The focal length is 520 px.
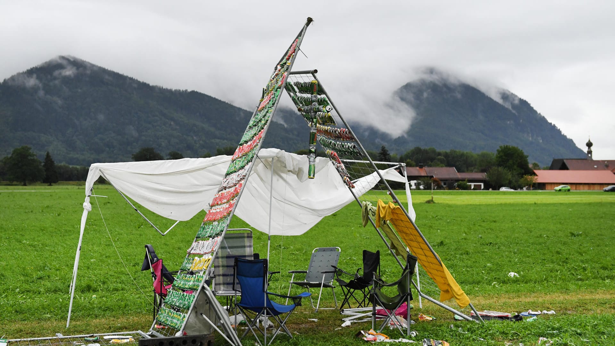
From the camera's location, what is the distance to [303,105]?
22.6ft

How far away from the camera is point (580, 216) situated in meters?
21.8

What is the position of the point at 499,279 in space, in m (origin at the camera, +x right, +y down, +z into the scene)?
(3.60, 2.00, 9.74)

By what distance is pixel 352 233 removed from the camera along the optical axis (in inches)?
654

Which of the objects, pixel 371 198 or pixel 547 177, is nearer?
pixel 371 198

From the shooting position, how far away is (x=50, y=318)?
21.5ft

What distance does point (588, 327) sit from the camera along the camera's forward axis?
534cm

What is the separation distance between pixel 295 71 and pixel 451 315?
12.2 ft

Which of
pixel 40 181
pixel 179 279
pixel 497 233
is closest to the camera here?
pixel 179 279

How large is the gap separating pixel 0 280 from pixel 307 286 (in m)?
5.86

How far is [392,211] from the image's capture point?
6.25 m

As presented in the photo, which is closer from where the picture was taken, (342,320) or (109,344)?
(109,344)

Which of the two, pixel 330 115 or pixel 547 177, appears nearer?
pixel 330 115

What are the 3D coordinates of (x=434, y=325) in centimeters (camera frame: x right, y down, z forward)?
(149, 179, 609)

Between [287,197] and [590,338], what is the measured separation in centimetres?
445

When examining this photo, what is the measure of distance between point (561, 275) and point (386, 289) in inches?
141

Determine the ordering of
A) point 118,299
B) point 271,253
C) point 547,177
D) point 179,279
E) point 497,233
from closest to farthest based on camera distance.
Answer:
point 179,279, point 118,299, point 271,253, point 497,233, point 547,177

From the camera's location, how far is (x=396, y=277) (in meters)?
9.83

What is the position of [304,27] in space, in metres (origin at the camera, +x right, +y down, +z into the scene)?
(-0.03, -1.72, 6.14)

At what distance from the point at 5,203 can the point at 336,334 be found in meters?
25.0

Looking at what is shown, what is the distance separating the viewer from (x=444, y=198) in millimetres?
37906

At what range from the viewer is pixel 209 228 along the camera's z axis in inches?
209

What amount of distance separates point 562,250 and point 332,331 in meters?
9.38
